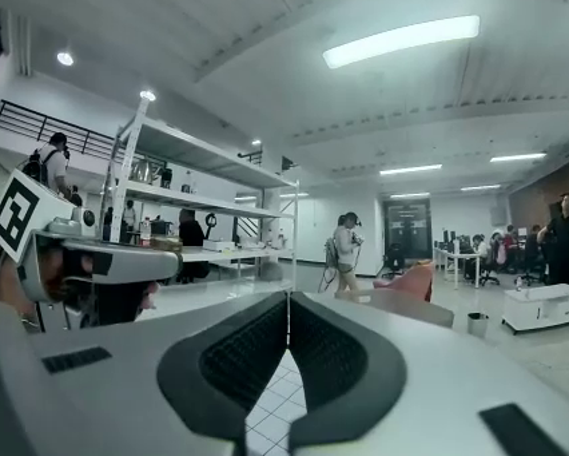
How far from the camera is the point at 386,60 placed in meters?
1.474

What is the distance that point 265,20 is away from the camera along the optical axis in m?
1.178

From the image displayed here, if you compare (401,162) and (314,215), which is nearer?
(401,162)

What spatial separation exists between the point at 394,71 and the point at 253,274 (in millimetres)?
3150

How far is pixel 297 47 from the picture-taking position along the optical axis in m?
1.464

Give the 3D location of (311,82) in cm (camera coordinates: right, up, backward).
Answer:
(31.7, 169.7, -196.2)

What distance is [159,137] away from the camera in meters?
1.281

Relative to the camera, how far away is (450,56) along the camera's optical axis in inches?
46.74

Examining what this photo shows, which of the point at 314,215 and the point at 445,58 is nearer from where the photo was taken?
the point at 445,58

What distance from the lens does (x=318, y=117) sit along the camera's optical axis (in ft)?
8.878

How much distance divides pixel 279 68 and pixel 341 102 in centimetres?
97.5

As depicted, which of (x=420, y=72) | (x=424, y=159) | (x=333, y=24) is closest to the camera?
(x=333, y=24)

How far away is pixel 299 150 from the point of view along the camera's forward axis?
3.754 meters

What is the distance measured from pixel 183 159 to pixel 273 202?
4.790 feet

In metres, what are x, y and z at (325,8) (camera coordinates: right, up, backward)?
(0.280, 1.516, -0.893)

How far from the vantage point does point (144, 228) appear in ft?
3.887

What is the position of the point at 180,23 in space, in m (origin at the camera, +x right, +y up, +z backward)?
(-0.984, 1.805, -1.146)

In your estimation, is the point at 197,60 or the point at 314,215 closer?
the point at 197,60

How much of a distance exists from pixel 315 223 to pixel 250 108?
436.2 centimetres

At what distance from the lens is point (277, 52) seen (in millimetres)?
1549

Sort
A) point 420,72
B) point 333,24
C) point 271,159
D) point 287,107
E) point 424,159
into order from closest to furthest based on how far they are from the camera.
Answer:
point 333,24, point 420,72, point 287,107, point 271,159, point 424,159

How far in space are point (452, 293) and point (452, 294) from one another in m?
0.084

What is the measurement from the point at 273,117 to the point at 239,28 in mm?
1552
